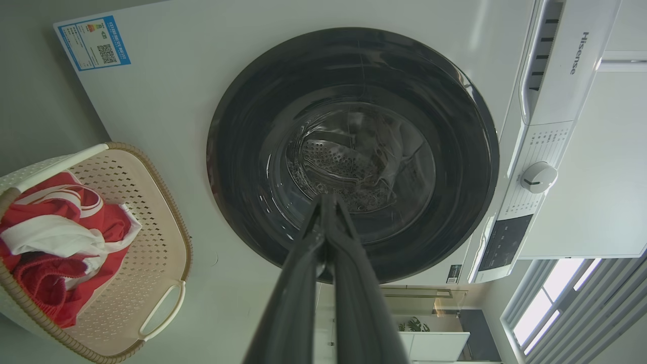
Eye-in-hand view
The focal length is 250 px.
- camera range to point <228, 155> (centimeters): 42
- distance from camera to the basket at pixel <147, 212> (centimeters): 45
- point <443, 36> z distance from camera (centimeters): 31
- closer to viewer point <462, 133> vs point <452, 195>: point <462, 133>
